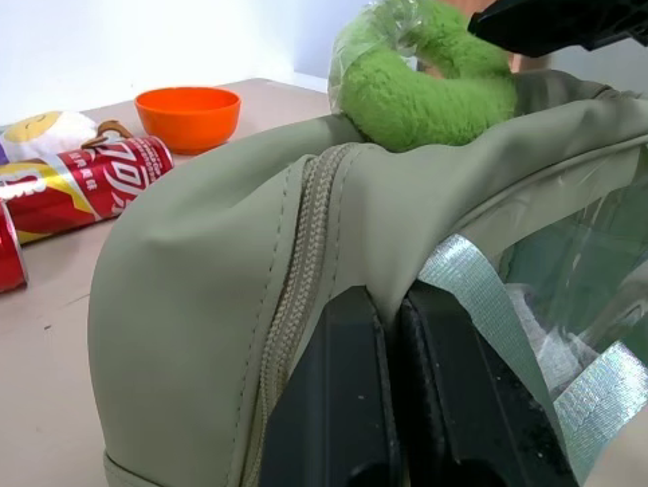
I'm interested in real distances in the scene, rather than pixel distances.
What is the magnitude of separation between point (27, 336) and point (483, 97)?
27.2 centimetres

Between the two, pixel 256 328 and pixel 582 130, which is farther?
pixel 582 130

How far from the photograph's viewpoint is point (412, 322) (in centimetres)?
8.0

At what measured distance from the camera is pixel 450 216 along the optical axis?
0.11 meters

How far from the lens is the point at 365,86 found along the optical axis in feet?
0.48

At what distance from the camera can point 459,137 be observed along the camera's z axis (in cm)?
14.7

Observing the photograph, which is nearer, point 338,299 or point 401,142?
point 338,299

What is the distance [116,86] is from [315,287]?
0.71m

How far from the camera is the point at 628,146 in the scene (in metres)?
0.17

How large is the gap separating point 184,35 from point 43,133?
0.41 m

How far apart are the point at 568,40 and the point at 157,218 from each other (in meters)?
0.14

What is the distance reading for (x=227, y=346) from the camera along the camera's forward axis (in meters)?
0.12

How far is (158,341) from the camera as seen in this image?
0.411 ft

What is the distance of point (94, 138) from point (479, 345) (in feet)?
1.35

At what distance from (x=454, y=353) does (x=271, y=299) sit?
5.3 cm

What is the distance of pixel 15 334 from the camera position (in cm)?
29.6

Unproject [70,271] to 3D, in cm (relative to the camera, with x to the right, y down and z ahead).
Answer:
(-16.9, 1.9, 35.6)

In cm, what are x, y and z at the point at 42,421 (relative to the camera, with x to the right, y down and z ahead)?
(-13.0, 8.2, 24.1)

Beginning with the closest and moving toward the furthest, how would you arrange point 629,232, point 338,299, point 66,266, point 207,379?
1. point 338,299
2. point 207,379
3. point 629,232
4. point 66,266

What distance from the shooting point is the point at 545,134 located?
14.4 cm

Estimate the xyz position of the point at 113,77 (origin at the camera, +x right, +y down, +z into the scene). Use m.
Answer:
(-0.278, -0.221, 0.716)

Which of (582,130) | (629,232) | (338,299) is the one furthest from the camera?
(629,232)
